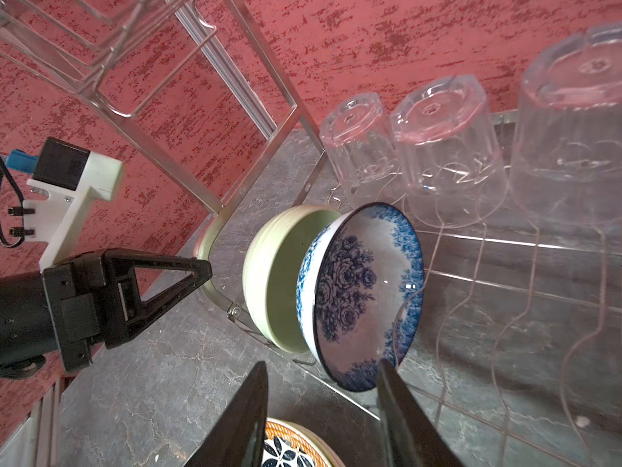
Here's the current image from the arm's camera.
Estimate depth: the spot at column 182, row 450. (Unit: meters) 0.318
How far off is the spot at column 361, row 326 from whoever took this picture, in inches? 8.4
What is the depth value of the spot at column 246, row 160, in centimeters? 75.6
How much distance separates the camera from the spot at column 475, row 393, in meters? 0.203
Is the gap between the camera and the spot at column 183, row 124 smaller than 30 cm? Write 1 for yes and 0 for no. 0
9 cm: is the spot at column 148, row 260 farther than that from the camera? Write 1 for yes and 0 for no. 1
